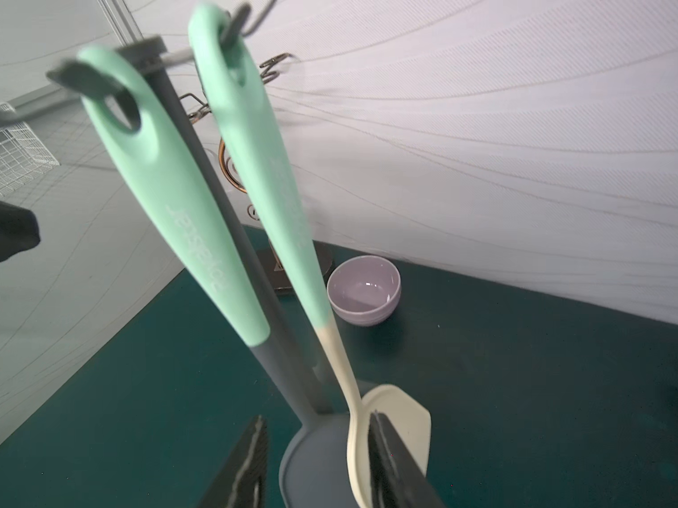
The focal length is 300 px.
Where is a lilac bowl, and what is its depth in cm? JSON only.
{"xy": [363, 285], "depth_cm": 52.1}
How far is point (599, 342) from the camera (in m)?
0.385
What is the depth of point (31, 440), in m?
0.508
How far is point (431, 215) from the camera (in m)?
0.509
